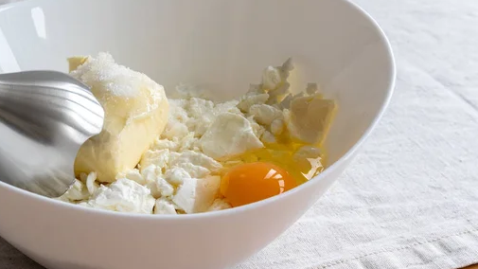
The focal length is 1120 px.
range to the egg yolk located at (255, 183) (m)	0.565
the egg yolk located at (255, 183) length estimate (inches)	1.5
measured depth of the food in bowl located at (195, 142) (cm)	61.2
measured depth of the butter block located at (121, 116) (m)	0.587
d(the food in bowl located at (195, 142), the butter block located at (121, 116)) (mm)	48
